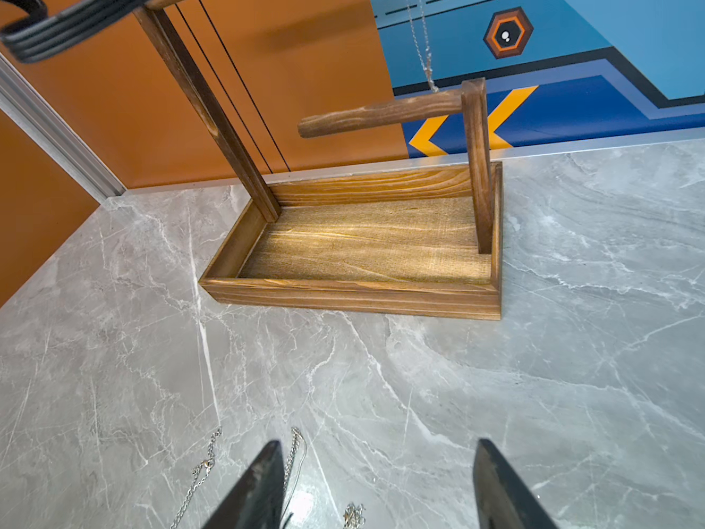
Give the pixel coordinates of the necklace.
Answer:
(423, 42)

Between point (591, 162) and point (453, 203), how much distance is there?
0.481 ft

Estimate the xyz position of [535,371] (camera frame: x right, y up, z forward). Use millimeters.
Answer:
(134, -73, 253)

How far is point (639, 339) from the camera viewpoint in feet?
0.786

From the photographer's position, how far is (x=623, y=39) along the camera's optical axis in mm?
326

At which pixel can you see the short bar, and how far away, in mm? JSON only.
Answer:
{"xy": [378, 111], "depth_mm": 261}

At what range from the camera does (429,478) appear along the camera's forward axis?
0.779 ft

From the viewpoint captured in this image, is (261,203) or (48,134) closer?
(261,203)

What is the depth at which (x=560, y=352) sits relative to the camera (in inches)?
10.00

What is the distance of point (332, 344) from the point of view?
1.086ft

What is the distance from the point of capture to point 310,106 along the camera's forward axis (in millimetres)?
492

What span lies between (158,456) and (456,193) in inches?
14.40

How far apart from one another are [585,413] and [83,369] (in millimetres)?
500

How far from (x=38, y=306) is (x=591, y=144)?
2.489 ft

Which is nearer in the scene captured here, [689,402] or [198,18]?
[689,402]

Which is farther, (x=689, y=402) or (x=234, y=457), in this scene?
(x=234, y=457)

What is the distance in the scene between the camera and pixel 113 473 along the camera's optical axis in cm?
32.9

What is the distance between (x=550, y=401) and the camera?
238 millimetres

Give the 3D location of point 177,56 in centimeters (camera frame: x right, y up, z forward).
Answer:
(-16.0, 17.9, 33.7)
